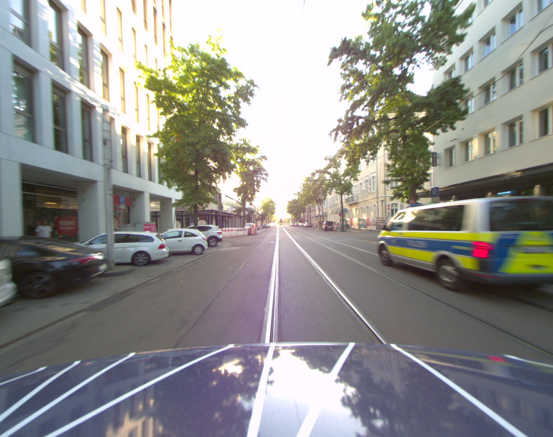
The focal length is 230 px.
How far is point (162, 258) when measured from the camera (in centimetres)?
988

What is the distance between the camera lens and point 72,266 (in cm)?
562

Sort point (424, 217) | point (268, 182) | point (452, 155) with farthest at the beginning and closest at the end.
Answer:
point (268, 182)
point (452, 155)
point (424, 217)

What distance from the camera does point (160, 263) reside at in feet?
35.4

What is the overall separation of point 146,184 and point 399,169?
1704cm

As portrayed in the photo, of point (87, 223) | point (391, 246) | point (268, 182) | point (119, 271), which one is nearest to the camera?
point (391, 246)

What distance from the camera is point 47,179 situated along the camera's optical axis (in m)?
10.6

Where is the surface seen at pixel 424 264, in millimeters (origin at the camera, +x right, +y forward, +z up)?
(3620, 5739, -1122)

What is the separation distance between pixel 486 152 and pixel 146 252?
2155cm

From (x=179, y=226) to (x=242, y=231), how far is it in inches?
364

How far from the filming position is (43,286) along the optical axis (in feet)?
17.4

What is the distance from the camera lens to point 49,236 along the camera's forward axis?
1071cm

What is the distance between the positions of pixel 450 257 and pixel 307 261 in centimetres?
557

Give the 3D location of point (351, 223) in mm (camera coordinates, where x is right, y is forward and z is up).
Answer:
(13516, 42431, -965)

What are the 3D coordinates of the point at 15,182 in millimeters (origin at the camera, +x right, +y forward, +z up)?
(-8808, 7799, 1202)

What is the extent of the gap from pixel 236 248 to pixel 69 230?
32.8 feet

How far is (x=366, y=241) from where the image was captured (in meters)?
19.3

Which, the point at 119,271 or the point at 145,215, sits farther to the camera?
the point at 145,215

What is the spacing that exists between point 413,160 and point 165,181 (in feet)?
52.3

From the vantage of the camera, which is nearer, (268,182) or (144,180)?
(144,180)

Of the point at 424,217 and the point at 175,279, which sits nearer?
the point at 424,217

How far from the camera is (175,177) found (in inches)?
556

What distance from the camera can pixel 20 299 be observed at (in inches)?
202
